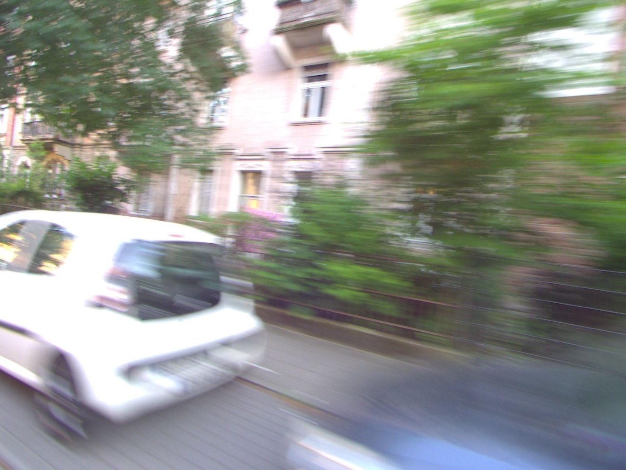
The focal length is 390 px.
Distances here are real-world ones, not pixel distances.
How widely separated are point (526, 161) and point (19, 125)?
93.1 ft

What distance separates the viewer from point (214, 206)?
14.6 meters

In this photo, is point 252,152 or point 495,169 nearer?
point 495,169

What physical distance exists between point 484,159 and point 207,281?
3.23m

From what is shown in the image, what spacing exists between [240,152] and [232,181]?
103cm

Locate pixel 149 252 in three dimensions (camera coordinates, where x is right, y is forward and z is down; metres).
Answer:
(-1.36, 3.16, 0.14)

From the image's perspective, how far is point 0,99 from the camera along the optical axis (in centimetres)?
668

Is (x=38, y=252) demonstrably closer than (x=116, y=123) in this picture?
Yes

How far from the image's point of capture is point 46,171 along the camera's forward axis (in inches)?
843

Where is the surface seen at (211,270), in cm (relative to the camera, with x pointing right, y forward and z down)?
(-95, 354, 32)

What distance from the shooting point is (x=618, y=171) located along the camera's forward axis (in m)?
4.93

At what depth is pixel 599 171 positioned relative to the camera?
4.95m

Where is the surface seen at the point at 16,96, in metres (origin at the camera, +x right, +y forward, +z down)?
(-5.17, 6.58, -2.32)

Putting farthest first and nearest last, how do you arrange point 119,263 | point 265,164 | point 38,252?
1. point 265,164
2. point 38,252
3. point 119,263

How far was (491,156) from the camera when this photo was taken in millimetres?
3864

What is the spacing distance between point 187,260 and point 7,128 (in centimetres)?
2843

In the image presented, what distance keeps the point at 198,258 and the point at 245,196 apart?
11311 millimetres

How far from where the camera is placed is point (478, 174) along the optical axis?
406 cm

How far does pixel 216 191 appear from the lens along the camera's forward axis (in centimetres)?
1467

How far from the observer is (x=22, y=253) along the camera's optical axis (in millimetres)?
2949

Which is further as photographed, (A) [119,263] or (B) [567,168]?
(B) [567,168]

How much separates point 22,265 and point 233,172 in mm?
11822

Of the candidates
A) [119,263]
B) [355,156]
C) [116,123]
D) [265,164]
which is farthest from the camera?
[265,164]
